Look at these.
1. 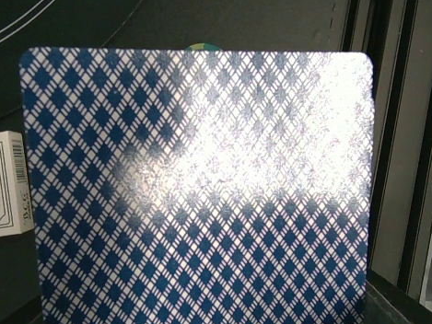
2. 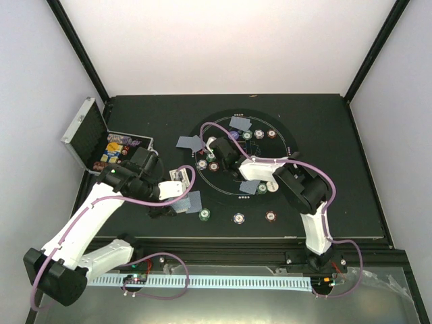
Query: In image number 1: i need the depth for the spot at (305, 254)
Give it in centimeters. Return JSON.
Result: {"answer_cm": 7.2}
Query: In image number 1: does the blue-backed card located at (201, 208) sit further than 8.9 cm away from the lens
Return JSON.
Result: {"answer": false}
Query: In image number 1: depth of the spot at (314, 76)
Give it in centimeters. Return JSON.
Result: {"answer_cm": 6.7}
